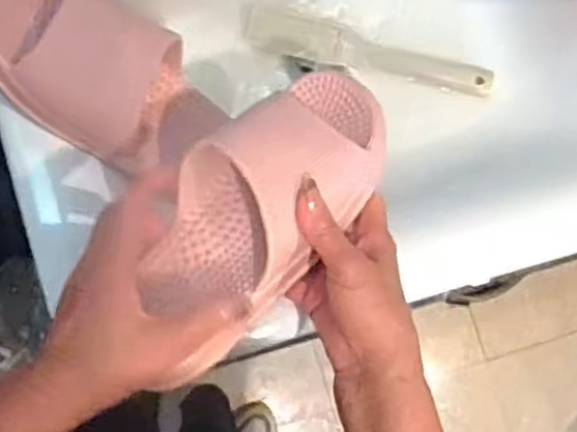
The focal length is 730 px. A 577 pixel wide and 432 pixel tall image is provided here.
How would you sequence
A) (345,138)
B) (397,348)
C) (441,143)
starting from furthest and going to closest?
(441,143) > (345,138) > (397,348)

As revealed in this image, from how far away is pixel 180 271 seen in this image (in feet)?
1.536

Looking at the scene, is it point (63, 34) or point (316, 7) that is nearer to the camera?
point (63, 34)

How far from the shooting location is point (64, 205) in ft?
1.714

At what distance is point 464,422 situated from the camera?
4.095 ft

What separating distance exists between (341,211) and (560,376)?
88.7 centimetres

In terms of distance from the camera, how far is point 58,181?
52.0 centimetres

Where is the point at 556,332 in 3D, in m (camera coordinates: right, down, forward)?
(0.443, 0.192, 1.226)

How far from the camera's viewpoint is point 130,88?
0.500 metres

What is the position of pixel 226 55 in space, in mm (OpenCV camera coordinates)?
(-56, -142, 648)

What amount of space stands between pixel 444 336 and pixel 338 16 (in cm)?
74.6

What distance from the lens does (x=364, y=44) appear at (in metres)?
0.658

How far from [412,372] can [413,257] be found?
206 millimetres

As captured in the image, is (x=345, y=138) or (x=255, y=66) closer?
(x=345, y=138)

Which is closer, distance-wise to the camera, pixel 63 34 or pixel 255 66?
pixel 63 34

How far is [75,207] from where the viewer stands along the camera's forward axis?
52.5cm

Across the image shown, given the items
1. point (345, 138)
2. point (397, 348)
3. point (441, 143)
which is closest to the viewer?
point (397, 348)

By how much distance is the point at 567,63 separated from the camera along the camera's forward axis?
1.992 ft

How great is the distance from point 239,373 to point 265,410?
2.80 inches

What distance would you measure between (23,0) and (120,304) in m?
0.222

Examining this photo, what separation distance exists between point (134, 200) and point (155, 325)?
0.074m

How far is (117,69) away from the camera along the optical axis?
49.5 centimetres

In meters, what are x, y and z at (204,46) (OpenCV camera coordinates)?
(-0.074, -0.148, 0.639)
